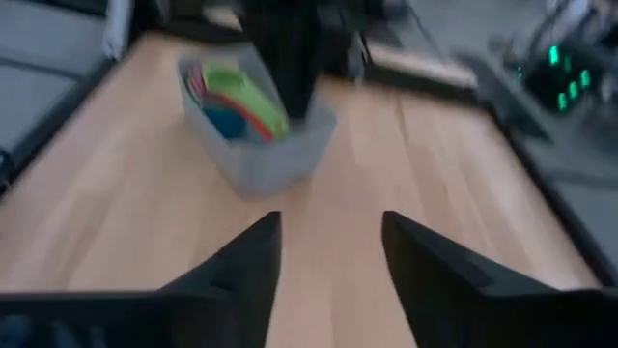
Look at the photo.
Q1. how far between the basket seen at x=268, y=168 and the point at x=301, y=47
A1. about 143 millimetres

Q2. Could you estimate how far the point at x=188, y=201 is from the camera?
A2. about 346 millimetres

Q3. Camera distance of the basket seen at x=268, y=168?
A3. about 347 millimetres

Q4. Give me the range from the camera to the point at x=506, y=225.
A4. about 449 millimetres

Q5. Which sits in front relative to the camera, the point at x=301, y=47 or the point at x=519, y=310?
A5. the point at x=519, y=310

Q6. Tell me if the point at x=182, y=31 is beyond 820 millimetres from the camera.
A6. no

